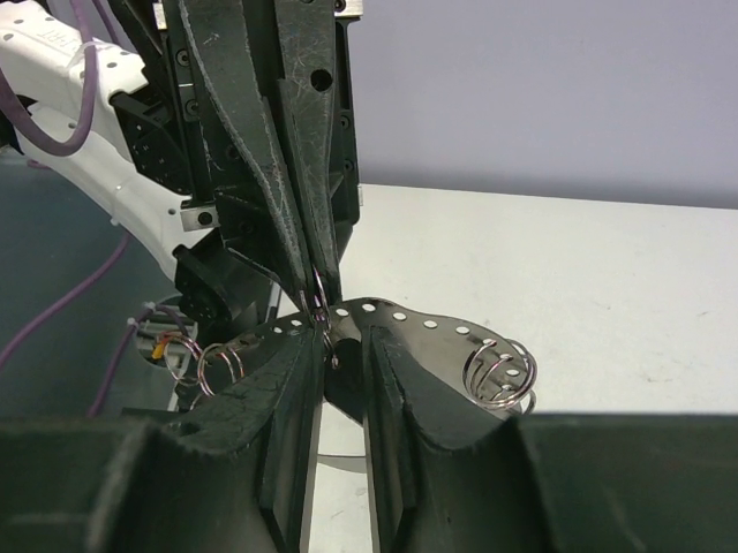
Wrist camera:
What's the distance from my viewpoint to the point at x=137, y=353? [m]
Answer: 0.531 m.
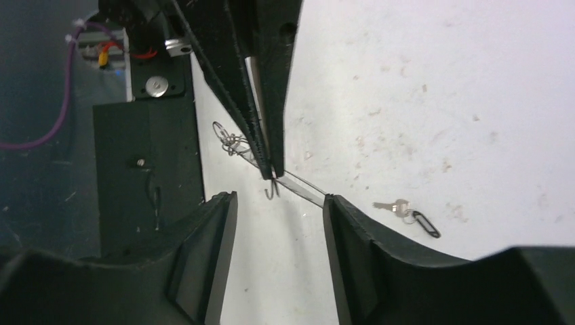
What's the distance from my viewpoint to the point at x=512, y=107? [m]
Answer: 0.464 m.
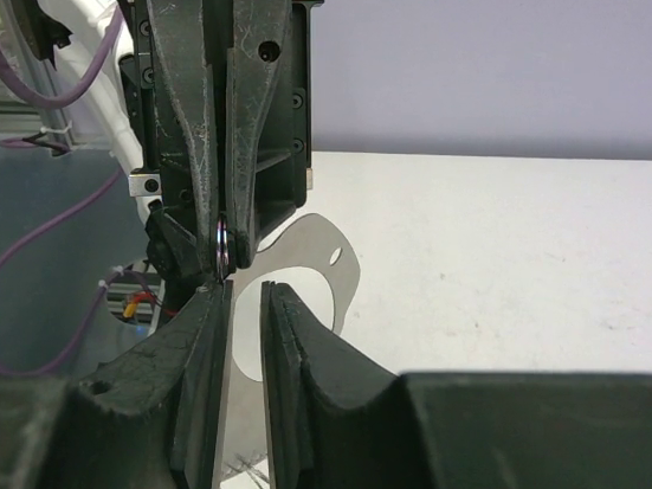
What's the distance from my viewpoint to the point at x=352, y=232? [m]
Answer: 0.673 m.
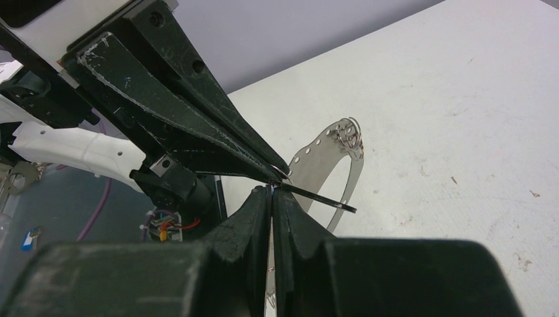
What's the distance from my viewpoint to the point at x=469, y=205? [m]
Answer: 0.387 m.
